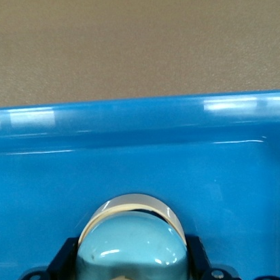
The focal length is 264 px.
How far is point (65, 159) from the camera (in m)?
0.15
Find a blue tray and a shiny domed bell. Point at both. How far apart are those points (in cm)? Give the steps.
Blue tray: at (136, 113), depth ≈ 11.3 cm
Shiny domed bell: at (136, 273), depth ≈ 11.6 cm
Gap in the image plane ≈ 7.1 cm
Depth gap = 11.6 − 11.3 = 0.3 cm
Total distance = √(gap in the image plane² + depth gap²) = √(7.1² + 0.3²) = 7.1 cm
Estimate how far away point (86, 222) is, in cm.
15.4
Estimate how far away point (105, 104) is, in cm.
11.2
